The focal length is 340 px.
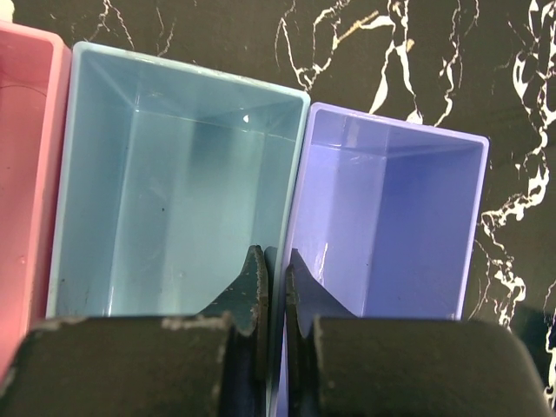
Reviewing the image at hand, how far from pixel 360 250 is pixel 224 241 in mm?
81

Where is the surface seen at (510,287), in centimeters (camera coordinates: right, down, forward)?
(15.9, 5.3, 23.3)

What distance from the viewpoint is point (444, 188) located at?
0.514 ft

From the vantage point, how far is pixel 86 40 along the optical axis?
0.16 metres

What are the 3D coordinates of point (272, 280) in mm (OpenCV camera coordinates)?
(-3, 24, 122)

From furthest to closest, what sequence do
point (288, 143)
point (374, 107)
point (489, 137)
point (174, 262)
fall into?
point (489, 137), point (374, 107), point (174, 262), point (288, 143)

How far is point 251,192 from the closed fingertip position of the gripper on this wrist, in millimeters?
48

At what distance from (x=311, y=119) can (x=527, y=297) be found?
0.22 metres

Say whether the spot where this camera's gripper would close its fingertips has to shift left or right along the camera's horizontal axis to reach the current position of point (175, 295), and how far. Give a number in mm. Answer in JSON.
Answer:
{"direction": "left", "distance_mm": 54}

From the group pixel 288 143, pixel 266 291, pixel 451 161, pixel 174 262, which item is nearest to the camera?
pixel 266 291

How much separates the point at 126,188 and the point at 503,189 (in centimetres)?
23.5

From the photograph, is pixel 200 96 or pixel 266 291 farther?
pixel 200 96

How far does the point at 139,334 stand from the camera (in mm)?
33

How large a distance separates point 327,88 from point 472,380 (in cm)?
18.5

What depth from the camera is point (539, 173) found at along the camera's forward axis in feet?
0.77

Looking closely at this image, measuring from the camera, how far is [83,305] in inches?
5.39

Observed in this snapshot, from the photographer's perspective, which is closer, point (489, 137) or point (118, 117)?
point (118, 117)

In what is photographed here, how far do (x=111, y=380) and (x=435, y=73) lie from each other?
9.23 inches

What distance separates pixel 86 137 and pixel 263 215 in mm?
78

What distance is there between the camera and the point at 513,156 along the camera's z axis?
0.747 feet

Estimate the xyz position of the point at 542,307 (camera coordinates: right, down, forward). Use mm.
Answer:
(187, 69, 241)

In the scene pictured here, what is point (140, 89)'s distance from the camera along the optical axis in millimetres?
139

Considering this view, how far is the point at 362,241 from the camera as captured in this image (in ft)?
0.66

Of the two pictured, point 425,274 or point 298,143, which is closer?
point 298,143

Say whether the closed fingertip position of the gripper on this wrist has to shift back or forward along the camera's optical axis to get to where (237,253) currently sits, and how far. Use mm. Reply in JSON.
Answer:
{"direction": "forward", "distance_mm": 35}

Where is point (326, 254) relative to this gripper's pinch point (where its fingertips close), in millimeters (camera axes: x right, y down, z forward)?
(28, 5, 49)

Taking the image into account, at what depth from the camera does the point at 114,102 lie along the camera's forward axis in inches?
5.55
